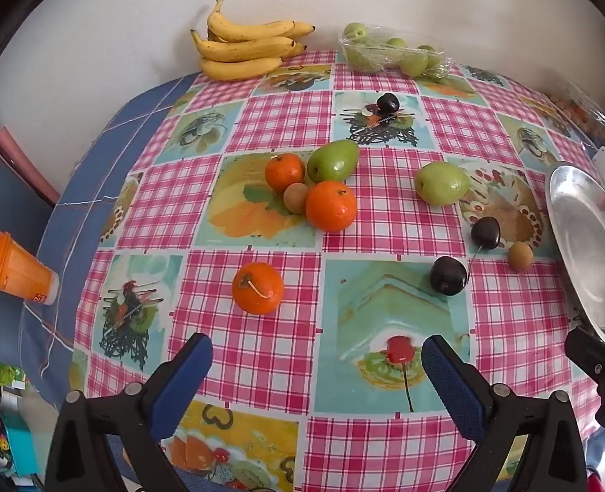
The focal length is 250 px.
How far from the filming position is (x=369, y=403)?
0.471ft

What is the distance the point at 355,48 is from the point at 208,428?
1.573ft

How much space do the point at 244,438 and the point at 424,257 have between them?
0.201 meters

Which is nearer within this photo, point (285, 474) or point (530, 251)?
point (285, 474)

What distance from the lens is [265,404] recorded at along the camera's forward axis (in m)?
0.153

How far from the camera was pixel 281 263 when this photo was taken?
20.4 cm

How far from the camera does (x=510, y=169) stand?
21.4 cm

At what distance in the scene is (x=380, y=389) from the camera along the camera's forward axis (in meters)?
0.147

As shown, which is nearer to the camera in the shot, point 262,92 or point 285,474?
point 285,474

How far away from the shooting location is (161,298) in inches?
8.11

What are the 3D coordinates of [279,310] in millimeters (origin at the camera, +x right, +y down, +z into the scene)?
(-17, 49, 186)

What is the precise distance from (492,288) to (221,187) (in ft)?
0.909

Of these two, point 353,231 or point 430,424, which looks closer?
point 430,424

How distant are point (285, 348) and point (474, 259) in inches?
6.77

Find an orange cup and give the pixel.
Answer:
(17, 269)

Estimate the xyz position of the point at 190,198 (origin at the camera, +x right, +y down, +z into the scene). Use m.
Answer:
(-0.124, -0.054, 0.258)

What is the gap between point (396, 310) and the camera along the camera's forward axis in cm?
17.2

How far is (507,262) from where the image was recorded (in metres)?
0.171
